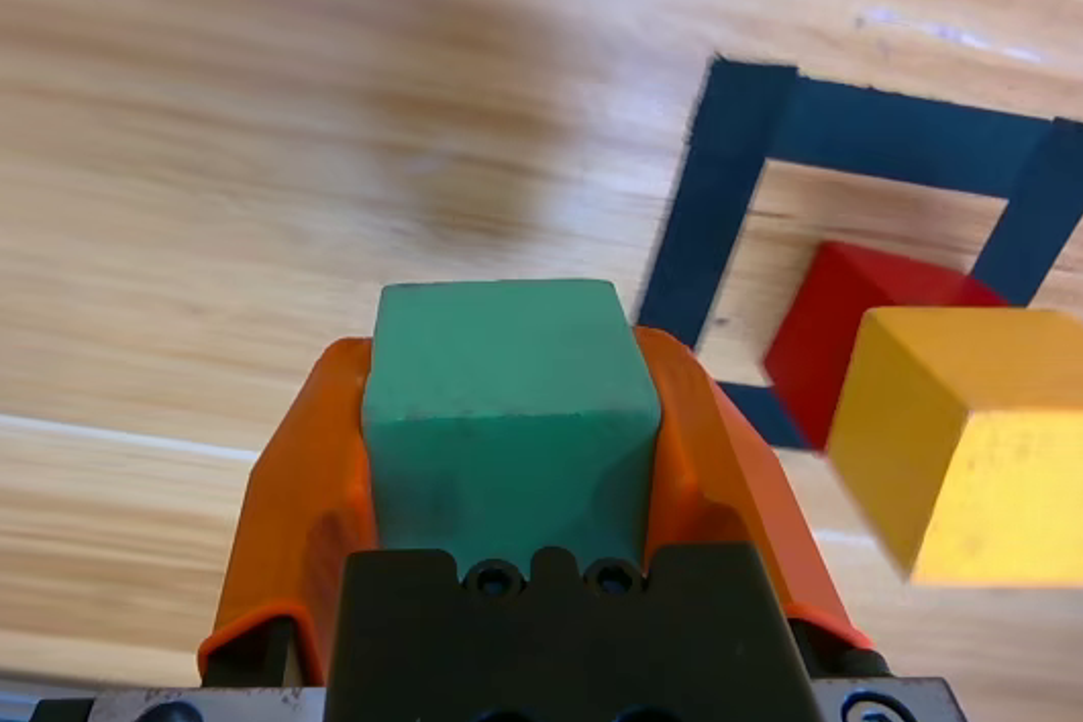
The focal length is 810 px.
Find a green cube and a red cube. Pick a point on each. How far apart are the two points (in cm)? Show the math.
Green cube: pixel (506, 417), depth ≈ 11.5 cm
Red cube: pixel (814, 329), depth ≈ 19.8 cm
Offset in the image plane ≈ 8.3 cm
Depth offset = 19.8 - 11.5 = 8.3 cm
Total distance = sqrt(offset in the image plane^2 + depth offset^2) = sqrt(8.3^2 + 8.3^2) = 11.7 cm
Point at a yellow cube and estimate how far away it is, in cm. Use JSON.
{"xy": [973, 437], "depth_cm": 13.3}
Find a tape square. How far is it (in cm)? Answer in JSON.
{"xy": [880, 147], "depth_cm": 19.0}
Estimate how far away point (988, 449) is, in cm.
13.4
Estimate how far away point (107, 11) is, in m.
0.176
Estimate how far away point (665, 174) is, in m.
0.193
